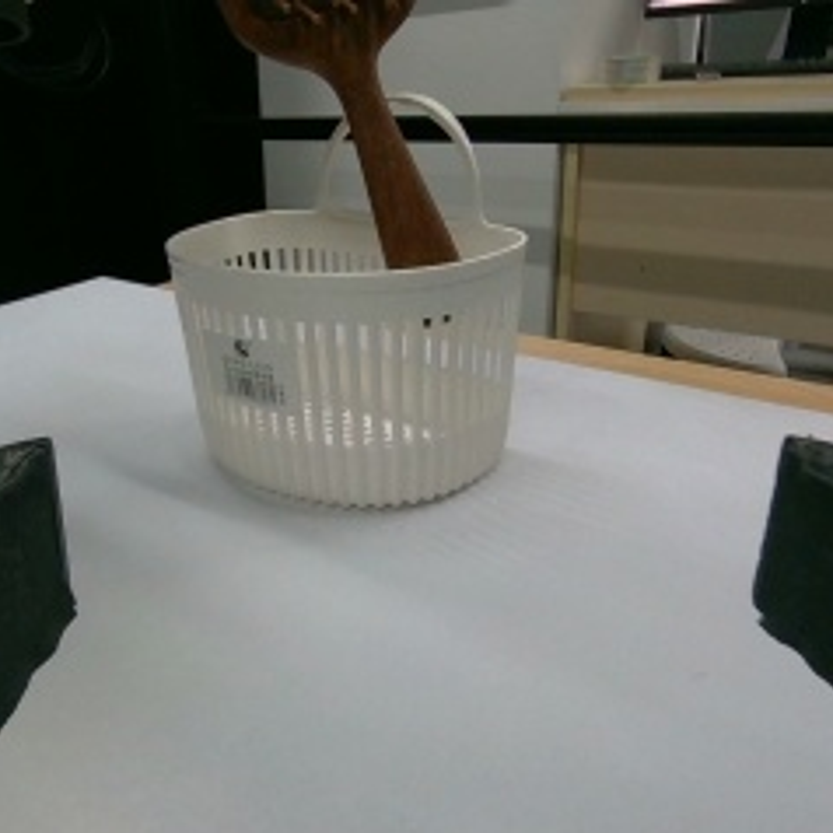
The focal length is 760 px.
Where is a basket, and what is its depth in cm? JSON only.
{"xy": [348, 355], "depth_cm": 28.2}
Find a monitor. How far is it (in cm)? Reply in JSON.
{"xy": [813, 40], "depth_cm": 153.8}
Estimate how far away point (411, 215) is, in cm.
29.7
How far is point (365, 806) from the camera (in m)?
0.19
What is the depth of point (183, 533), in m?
0.31
